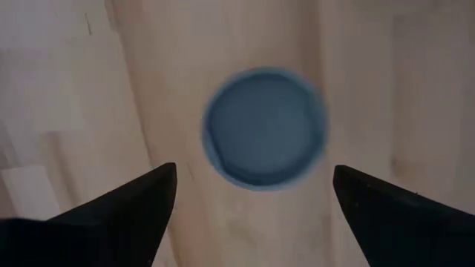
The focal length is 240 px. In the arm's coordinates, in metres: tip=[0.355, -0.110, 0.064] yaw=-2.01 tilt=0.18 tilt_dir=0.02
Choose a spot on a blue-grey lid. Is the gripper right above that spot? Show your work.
Blue-grey lid: at (265, 127)
Where the gripper would land: (261, 142)
Gap right in the image ≈ 0.003 m
Gap up in the image ≈ 0.011 m
Image right, in the arm's axes = (cos(yaw), sin(yaw)) = (cos(-2.01), sin(-2.01)) = (-0.425, -0.905)
Image up, in the arm's axes = (-sin(yaw), cos(yaw)) = (0.905, -0.425)
Move = gap right · image right + gap up · image up = 0.003 · (-0.425, -0.905) + 0.011 · (0.905, -0.425) = (0.009, -0.007) m
Target = tip + move = (0.355, -0.110) + (0.009, -0.007) = (0.364, -0.117) m
Length of the move = √(0.009² + (-0.007)²) = 0.011 m
Lined up (within 0.02 m)? 0.011 < 0.02, so yes
